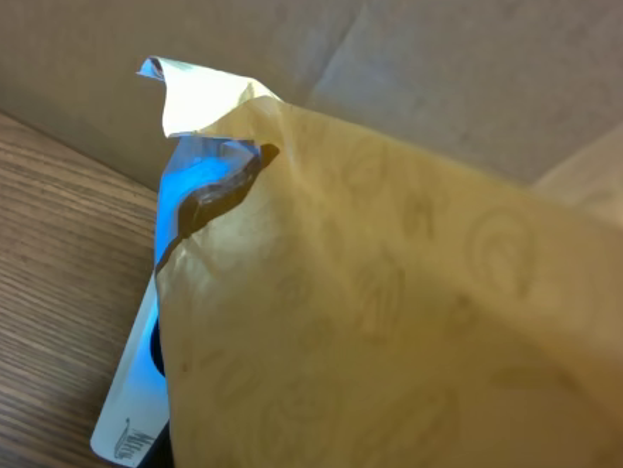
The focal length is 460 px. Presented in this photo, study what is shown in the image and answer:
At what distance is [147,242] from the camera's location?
0.858 feet

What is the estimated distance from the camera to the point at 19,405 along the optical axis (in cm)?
19.0

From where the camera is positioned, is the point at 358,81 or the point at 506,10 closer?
the point at 506,10

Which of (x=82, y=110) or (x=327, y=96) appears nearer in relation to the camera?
(x=327, y=96)

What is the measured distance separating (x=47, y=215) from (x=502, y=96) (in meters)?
0.236

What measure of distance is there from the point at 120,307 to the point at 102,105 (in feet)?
0.401

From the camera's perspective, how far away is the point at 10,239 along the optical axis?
0.225 m

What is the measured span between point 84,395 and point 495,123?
0.227 metres

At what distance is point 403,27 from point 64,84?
196 millimetres

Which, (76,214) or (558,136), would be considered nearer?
(558,136)

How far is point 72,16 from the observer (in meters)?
0.225

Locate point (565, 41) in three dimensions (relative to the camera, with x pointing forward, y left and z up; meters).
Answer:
(0.185, -0.096, 0.073)

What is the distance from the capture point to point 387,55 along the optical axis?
204 millimetres

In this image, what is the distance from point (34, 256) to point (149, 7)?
138 millimetres

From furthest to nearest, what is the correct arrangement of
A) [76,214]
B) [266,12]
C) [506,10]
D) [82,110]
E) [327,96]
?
[82,110] → [76,214] → [327,96] → [266,12] → [506,10]

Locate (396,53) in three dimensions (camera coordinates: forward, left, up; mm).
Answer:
(202, -36, 78)

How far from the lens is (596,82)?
0.635 ft

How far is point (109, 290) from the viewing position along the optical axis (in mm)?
236

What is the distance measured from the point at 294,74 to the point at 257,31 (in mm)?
26

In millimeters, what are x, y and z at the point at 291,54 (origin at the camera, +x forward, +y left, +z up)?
(214, 10, 83)

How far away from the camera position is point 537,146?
0.720 feet

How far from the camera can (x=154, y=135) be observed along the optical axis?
27.0 cm

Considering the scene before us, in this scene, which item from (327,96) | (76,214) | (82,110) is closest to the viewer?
(327,96)
